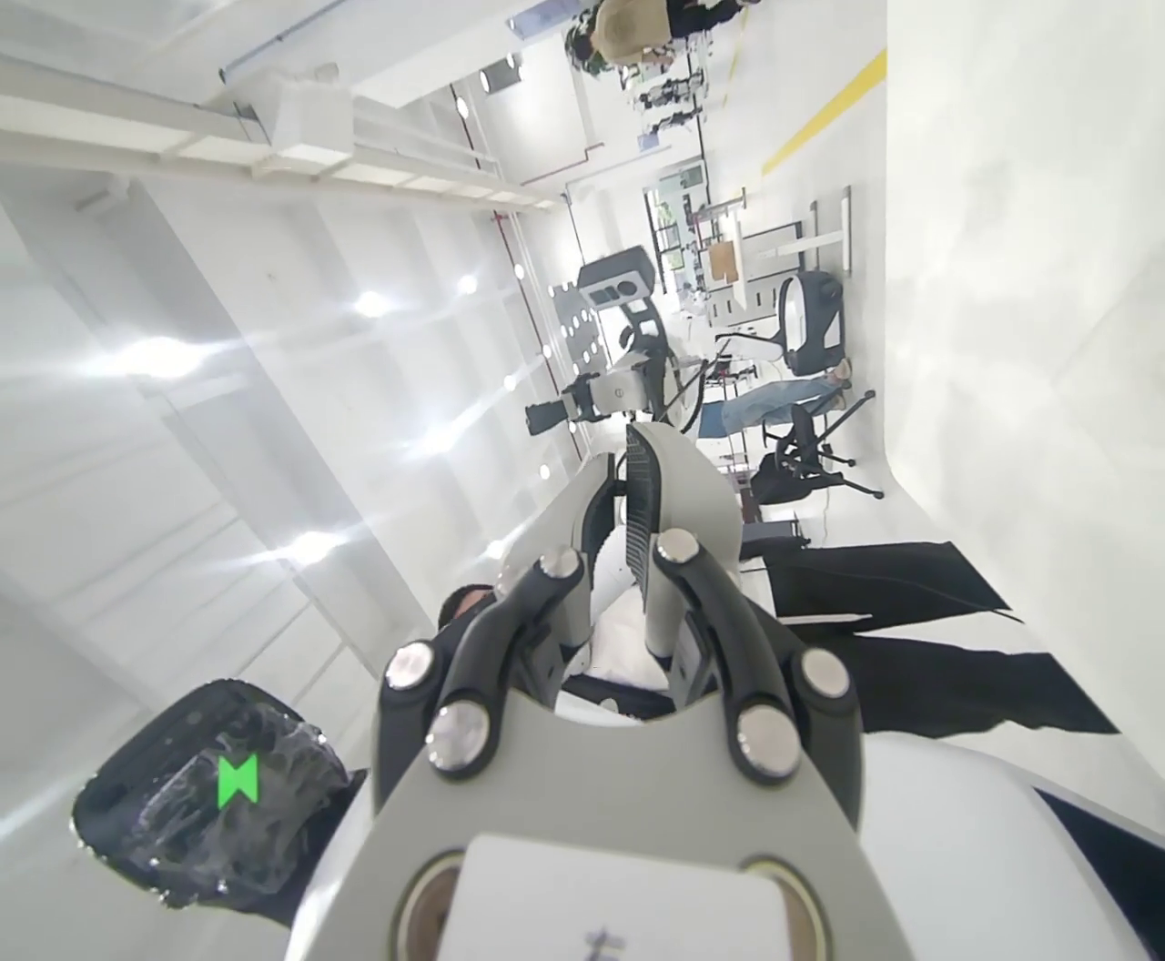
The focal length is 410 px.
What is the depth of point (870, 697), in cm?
75.1
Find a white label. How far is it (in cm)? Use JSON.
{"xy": [528, 899], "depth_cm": 4.5}
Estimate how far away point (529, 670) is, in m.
0.07
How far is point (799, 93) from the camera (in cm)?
280.9
